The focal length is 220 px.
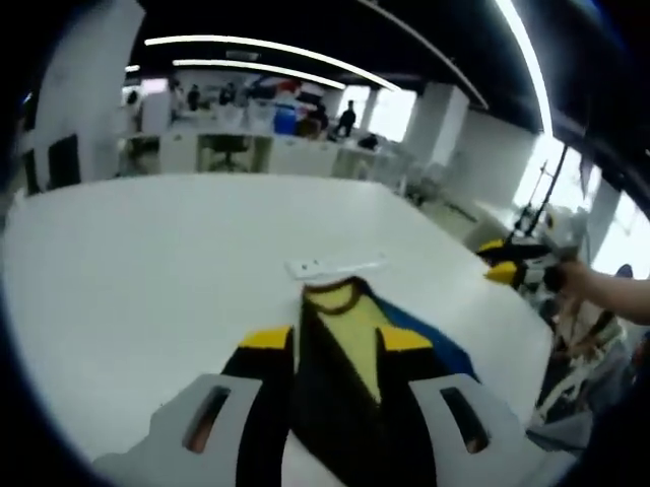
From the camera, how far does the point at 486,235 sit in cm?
188.8

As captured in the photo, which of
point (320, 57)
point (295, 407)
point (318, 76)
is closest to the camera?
point (295, 407)

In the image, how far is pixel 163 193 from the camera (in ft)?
1.749

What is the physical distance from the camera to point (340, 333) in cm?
33.2

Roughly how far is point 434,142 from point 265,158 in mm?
3274

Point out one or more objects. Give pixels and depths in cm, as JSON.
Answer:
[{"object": "garment", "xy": [340, 350], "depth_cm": 28.6}]

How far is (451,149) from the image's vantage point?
395.9 cm

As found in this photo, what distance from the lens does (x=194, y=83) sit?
4290 millimetres

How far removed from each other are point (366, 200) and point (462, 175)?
186.06 inches

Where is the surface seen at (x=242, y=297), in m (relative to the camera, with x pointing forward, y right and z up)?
(0.341, -0.158, -0.104)

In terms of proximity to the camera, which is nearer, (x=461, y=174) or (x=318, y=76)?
(x=461, y=174)

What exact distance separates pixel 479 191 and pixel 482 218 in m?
2.846

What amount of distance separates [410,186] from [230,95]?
16.051 ft

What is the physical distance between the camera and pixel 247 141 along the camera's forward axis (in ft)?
9.007

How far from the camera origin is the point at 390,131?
5.573 meters

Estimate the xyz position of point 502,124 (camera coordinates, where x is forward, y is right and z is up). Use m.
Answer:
(3.209, 3.774, 2.532)

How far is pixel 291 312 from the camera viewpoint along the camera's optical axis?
0.348m

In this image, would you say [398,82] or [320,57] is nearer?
[320,57]
